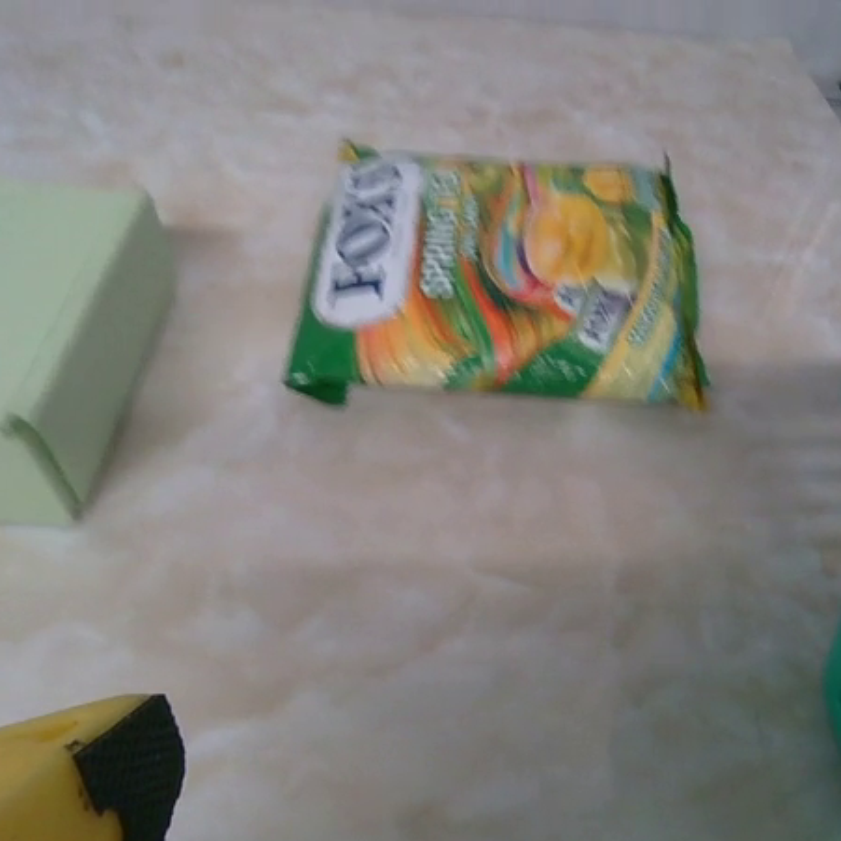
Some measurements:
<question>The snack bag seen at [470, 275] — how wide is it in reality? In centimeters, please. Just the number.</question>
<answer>14.2</answer>
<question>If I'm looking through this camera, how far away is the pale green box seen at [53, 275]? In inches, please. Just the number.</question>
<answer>8.3</answer>
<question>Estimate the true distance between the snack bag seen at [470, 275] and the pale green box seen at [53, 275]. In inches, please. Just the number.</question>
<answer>5.0</answer>
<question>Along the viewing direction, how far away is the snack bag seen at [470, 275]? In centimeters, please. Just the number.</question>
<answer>25.9</answer>
